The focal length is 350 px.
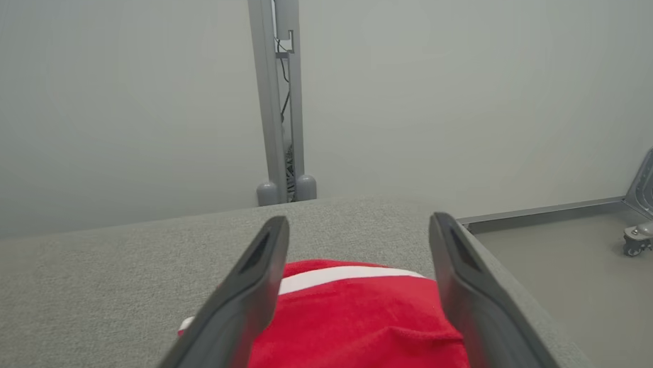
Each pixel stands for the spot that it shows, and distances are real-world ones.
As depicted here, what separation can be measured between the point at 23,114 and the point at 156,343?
49.7cm

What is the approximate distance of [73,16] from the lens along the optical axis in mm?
485

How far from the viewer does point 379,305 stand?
0.176 m

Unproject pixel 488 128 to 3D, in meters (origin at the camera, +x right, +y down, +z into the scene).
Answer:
(0.350, -0.119, 0.735)

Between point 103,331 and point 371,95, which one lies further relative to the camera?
point 371,95

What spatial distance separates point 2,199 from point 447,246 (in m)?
0.745

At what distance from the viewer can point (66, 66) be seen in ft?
1.680

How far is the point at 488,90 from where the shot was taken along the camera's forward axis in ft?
2.258

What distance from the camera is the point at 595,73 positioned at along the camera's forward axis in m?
0.713

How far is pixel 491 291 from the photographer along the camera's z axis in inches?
2.91

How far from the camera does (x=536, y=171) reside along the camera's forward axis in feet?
2.728

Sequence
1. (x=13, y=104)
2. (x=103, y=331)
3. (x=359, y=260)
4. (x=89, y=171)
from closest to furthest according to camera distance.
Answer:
(x=103, y=331) < (x=359, y=260) < (x=13, y=104) < (x=89, y=171)

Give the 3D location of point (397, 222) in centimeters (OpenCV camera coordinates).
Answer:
(7.1, 3.9, 34.5)

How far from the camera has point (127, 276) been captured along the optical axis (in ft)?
0.896

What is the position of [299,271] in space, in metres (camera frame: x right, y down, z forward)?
(-0.016, 0.051, 0.207)

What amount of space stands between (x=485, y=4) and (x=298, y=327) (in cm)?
64.6

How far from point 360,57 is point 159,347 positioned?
0.525 meters

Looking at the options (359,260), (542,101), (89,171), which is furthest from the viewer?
(542,101)

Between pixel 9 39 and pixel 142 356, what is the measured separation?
502 millimetres

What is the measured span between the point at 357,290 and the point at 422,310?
3.5cm

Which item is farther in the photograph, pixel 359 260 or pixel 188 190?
pixel 188 190

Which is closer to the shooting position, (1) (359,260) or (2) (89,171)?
(1) (359,260)

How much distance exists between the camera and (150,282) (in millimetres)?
268
